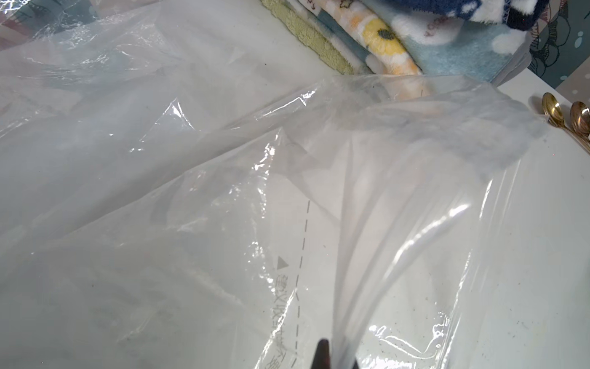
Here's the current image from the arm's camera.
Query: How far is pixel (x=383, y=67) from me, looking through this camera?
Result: 13.3 inches.
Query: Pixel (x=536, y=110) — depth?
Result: 16.0 inches.
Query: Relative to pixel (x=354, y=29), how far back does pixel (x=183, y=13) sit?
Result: 5.1 inches.
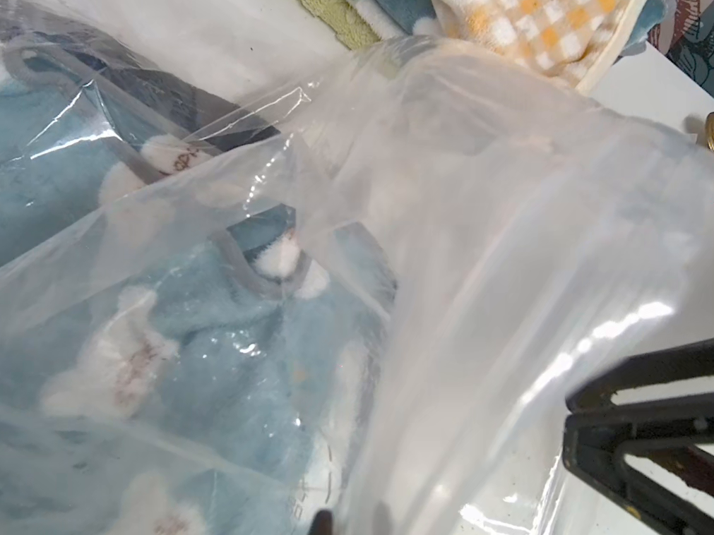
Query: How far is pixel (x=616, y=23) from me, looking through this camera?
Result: 13.3 inches.
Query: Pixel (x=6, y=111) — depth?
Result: 9.2 inches.
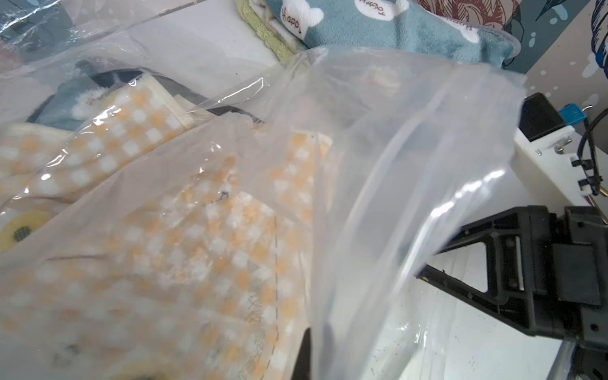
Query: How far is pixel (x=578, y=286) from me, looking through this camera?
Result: 5.1 inches.
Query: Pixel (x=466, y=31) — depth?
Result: 12.9 inches.
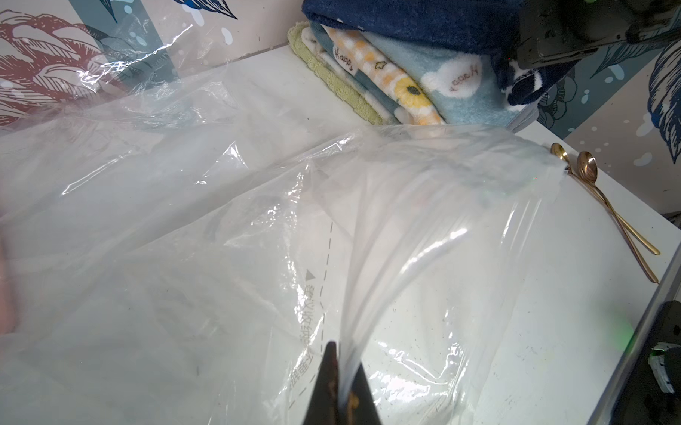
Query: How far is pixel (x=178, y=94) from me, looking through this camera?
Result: 16.1 inches.
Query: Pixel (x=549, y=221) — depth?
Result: 15.4 inches.
